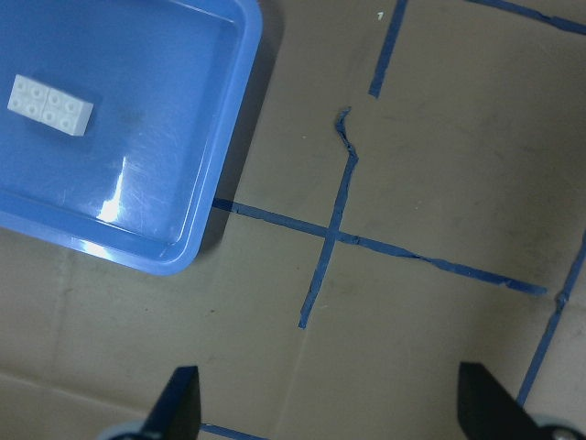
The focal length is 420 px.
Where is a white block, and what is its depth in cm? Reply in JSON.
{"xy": [59, 110], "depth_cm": 38.1}
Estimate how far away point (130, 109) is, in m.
0.398
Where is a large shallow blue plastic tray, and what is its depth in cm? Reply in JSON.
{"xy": [121, 192], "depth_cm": 41.2}
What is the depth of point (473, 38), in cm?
38.1
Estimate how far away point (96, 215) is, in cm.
41.7
